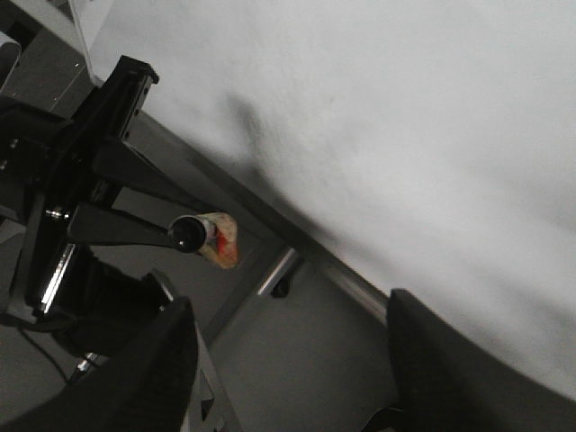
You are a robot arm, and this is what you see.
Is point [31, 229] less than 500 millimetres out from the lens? Yes
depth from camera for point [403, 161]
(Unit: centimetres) 21.7 centimetres or so.
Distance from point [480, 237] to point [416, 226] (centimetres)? Roughly 3.8 centimetres.
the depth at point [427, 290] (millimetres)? The camera is 233 millimetres from point [427, 290].
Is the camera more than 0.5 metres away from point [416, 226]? No
